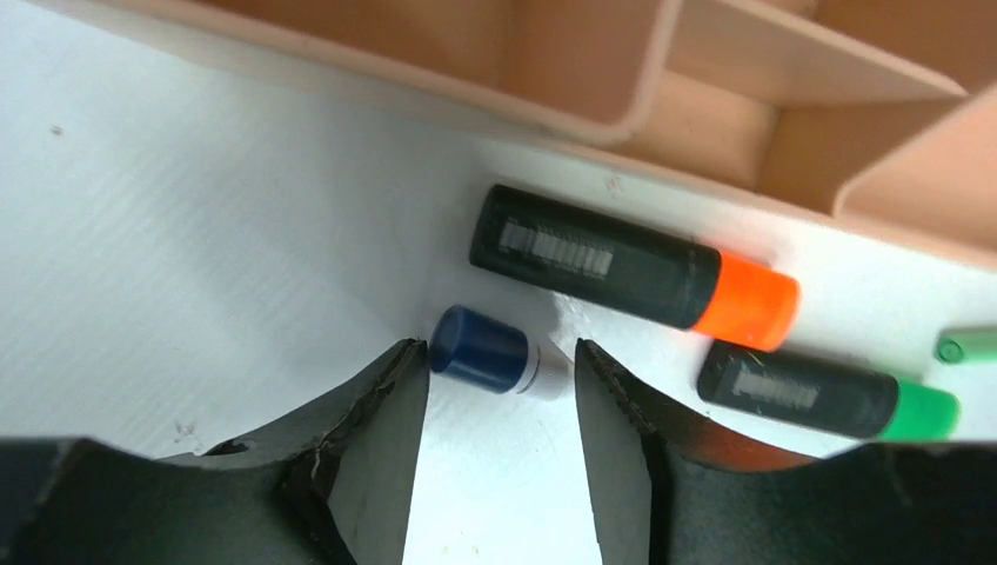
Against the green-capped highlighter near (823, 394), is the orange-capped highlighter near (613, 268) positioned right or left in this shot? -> left
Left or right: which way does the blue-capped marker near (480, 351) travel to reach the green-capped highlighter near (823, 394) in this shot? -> right
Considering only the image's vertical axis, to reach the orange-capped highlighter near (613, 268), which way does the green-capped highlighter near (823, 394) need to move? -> up
